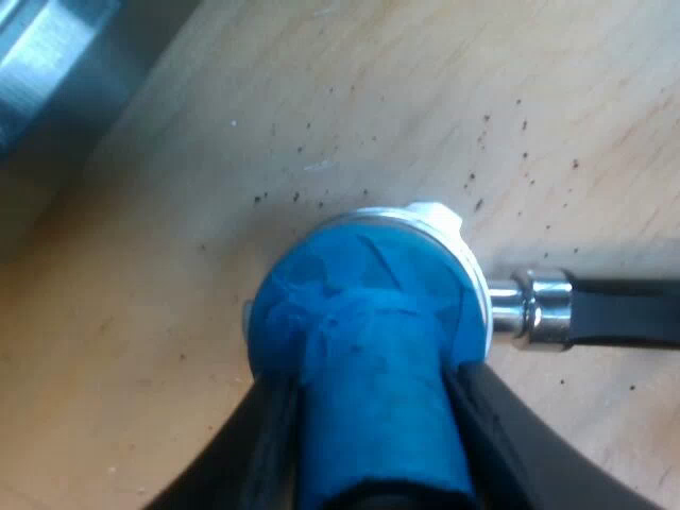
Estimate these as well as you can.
point <4, 403> depth (from camera): 18 cm
point <385, 362> camera distance: 10 cm
sensor-to-point <506, 311> distance: 19 cm
point <474, 424> depth (from camera): 9 cm
foreground pick, point <423, 471> vs point <352, 74>: point <423, 471>
